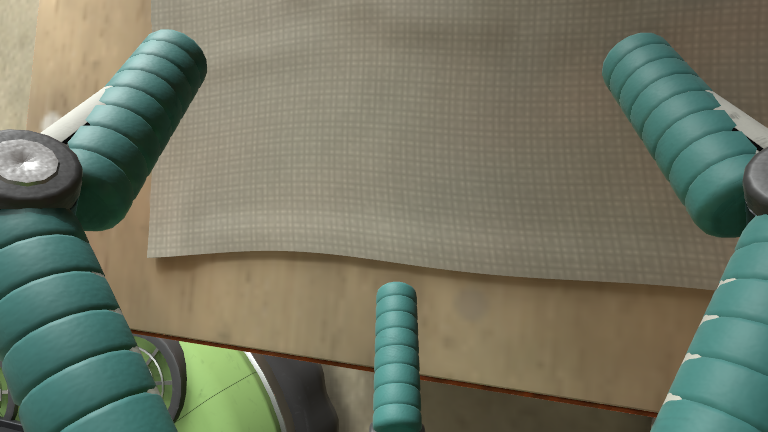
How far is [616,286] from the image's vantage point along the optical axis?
0.185 metres

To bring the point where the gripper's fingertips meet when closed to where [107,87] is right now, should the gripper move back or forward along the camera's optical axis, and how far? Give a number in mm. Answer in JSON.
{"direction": "back", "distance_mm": 42}

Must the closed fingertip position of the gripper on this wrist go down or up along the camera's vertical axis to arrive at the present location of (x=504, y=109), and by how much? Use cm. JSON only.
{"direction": "up", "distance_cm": 2.8}

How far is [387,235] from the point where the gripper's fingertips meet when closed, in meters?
0.083

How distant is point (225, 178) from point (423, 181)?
95mm

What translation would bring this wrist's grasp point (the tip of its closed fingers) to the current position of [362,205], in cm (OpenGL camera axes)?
(-1.4, -1.0, -8.4)

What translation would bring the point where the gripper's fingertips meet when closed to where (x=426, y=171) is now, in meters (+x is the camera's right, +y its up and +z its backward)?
(0.013, 0.004, -0.077)

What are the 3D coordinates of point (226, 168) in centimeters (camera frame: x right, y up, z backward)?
(-7.5, 2.3, -23.2)

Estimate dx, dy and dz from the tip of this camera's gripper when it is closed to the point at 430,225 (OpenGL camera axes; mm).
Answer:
(15, -19, -75)

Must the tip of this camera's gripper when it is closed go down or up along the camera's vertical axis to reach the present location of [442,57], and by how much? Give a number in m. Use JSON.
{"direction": "up", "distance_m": 0.052}

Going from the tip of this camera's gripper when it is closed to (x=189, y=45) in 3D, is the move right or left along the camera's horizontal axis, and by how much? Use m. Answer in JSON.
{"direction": "left", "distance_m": 0.045}

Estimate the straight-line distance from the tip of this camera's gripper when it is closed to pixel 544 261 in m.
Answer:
0.091

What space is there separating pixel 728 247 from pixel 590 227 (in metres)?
0.046

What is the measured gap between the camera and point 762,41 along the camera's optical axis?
176 millimetres

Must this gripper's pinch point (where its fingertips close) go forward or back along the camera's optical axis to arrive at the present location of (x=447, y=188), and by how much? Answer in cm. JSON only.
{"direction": "forward", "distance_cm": 7.4}

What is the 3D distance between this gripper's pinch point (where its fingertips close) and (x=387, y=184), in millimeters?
81

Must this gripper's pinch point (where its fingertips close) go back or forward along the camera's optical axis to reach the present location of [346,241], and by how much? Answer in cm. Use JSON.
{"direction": "forward", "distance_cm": 8.4}

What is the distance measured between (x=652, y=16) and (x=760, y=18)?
3.5 cm

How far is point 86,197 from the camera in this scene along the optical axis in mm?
73

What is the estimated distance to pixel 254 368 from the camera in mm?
621
